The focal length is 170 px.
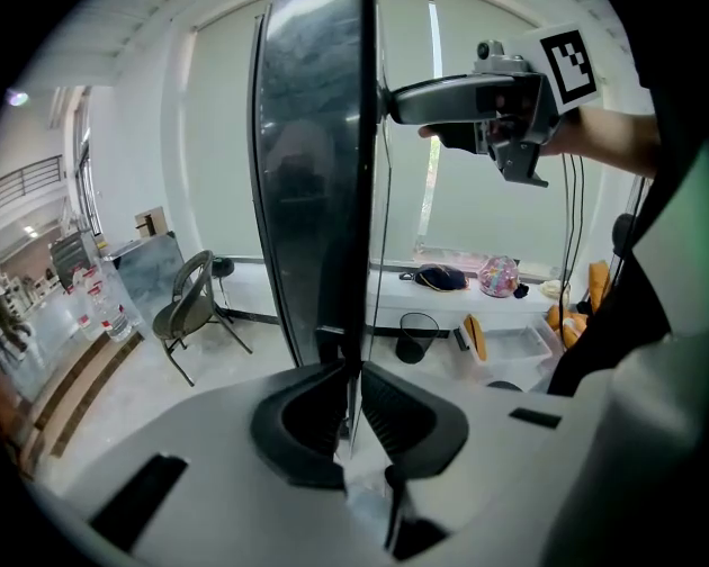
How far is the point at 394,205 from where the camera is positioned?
0.889 meters

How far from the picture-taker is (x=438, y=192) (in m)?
0.821

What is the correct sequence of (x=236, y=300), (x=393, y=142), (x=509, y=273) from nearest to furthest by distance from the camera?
(x=393, y=142) < (x=509, y=273) < (x=236, y=300)

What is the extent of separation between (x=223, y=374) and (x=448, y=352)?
1.469 m

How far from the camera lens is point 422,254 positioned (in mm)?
1033

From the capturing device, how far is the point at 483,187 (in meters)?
0.760

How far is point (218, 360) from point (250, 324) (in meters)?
0.348

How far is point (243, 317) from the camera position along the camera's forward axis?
1195 millimetres

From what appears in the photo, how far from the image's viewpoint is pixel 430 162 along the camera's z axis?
2.436 ft

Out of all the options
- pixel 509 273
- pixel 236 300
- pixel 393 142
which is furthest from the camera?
pixel 236 300

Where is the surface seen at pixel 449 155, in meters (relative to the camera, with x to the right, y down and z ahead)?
(0.508, -0.683, 0.706)

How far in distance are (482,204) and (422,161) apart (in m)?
0.440

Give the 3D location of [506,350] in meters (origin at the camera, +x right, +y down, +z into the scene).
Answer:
(1.068, 0.472, 0.907)

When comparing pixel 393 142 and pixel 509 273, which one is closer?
pixel 393 142

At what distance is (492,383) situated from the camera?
75.9cm

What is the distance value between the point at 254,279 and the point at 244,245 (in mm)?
287

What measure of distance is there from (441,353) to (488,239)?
81.5 cm

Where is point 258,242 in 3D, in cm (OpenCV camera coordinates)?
(-67.7, -29.0, 108.3)

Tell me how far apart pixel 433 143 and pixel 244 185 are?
1.130 m

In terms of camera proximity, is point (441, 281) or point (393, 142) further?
point (441, 281)

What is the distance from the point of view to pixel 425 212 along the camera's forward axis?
35.00 inches

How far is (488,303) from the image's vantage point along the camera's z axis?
2.991 ft

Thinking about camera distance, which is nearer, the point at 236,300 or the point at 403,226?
the point at 403,226
